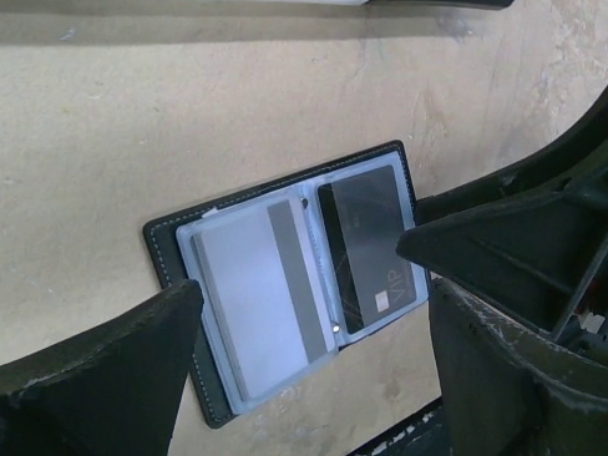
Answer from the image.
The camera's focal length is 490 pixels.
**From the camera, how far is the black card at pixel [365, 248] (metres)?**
roughly 0.270 metres

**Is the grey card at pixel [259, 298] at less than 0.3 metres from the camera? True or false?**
true

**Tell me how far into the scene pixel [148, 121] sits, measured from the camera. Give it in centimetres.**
roughly 21.2 centimetres

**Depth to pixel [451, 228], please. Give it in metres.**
roughly 0.218 metres

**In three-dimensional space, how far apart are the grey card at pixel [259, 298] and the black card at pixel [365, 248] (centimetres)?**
roughly 6.9 centimetres

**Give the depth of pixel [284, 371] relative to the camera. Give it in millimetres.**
roughly 246 millimetres

